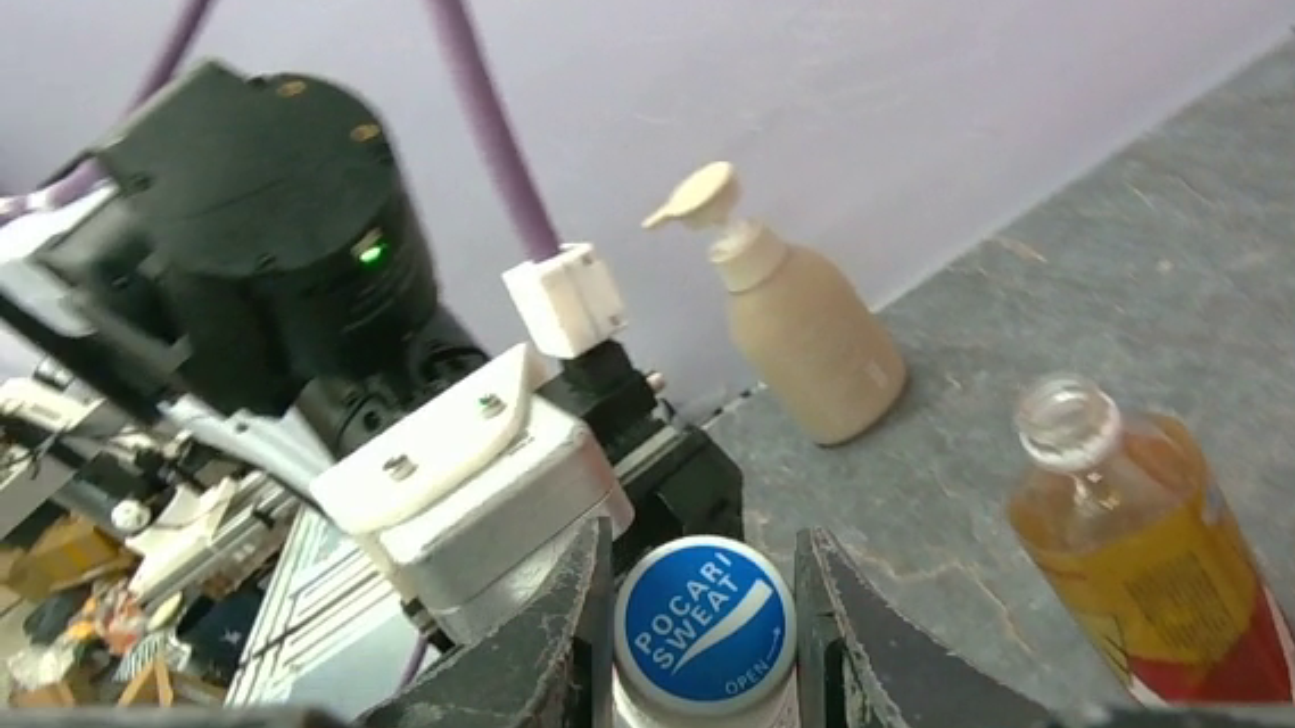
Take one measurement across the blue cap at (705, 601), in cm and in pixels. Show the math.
True span ≈ 2.5 cm
Edges: (705, 538), (705, 715)
Apparent span = 715 - 538 = 177 px
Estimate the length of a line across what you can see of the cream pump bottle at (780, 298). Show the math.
True span ≈ 20.6 cm
Edges: (690, 179), (874, 421)
Apparent span = √((874 - 690)² + (421 - 179)²) = 304 px
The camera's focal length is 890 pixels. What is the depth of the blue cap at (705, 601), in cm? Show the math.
Distance = focal length · true span / apparent span = 890 · 2.5 / 177 = 12.6 cm
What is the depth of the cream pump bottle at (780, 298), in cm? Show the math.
Distance = focal length · true span / apparent span = 890 · 20.6 / 304 = 60.3 cm
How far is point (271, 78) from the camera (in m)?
0.204
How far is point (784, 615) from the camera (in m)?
0.130
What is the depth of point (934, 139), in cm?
72.4
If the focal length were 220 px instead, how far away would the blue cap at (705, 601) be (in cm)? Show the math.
Distance = focal length · true span / apparent span = 220 · 2.5 / 177 = 3.1 cm
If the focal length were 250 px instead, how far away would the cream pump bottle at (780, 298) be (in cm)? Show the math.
Distance = focal length · true span / apparent span = 250 · 20.6 / 304 = 16.9 cm
